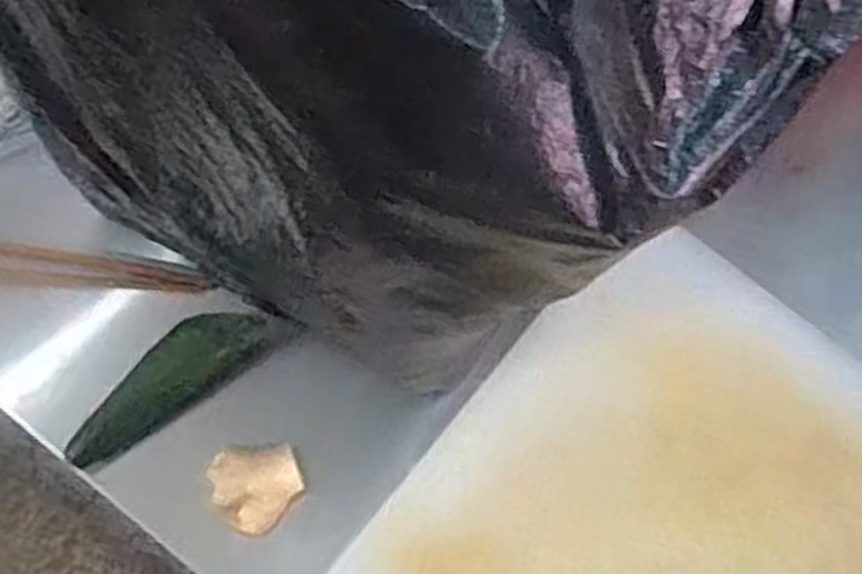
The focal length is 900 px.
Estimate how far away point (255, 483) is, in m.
0.483
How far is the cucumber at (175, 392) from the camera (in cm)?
52.1
